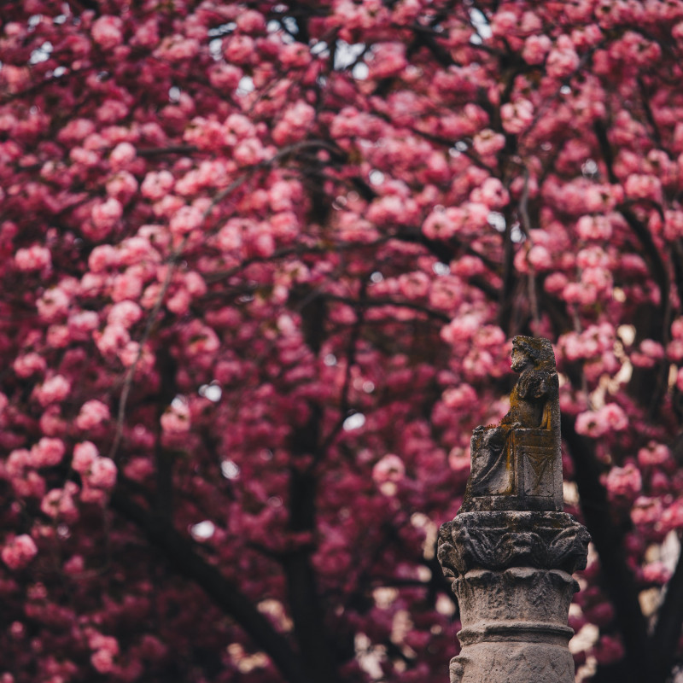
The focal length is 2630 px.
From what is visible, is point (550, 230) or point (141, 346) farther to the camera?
point (550, 230)

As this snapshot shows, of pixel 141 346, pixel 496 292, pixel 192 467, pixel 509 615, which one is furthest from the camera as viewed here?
pixel 192 467

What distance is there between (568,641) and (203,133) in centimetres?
1153

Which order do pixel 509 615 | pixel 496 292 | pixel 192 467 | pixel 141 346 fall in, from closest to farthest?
1. pixel 509 615
2. pixel 141 346
3. pixel 496 292
4. pixel 192 467

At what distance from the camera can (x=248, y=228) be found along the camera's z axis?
75.7ft

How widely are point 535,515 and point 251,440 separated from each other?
17603 millimetres

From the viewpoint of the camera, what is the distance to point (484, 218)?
2170 cm

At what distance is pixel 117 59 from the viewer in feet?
77.3

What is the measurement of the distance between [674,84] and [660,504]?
13.7ft

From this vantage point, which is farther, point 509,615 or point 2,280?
point 2,280

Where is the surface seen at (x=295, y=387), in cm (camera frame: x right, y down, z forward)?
(-49, 49, 2819)

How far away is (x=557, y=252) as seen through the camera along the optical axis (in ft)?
79.0

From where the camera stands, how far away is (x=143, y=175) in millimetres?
24687

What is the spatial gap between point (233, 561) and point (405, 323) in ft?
14.7

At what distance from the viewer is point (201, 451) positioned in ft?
94.4

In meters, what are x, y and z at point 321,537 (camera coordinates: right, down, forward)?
(-0.21, 2.08, 27.95)

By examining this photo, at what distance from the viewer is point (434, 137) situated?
2422 cm

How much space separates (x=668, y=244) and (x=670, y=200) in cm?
217

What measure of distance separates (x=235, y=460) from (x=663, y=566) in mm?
7776

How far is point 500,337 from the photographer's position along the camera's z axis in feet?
69.5

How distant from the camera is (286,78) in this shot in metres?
24.4

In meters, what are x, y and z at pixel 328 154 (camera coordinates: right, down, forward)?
(-0.14, -1.98, 27.97)

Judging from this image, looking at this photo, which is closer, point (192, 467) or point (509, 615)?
point (509, 615)
